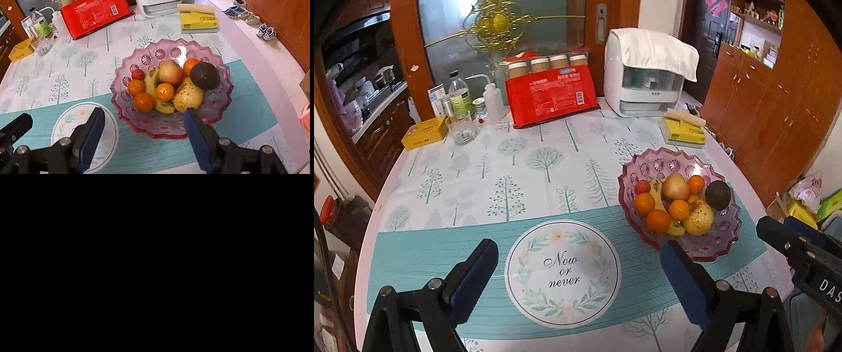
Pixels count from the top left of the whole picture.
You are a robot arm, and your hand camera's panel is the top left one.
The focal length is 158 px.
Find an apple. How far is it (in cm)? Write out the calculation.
Position in the image: (170, 72)
Endpoints: (159, 69), (184, 76)
Apparent size = sqrt((184 - 159)^2 + (76 - 69)^2) = 26 px
Real size ≈ 6.3 cm
Distance = focal length * real size / apparent size = 158 * 6.3 / 26 = 38.3 cm
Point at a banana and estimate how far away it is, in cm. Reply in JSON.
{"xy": [152, 82], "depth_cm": 38.5}
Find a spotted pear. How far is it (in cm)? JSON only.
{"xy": [188, 97], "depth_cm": 31.5}
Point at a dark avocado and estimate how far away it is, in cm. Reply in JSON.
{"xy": [205, 76], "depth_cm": 30.1}
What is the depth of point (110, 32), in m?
0.638
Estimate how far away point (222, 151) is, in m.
0.068
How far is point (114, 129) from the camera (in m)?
0.363
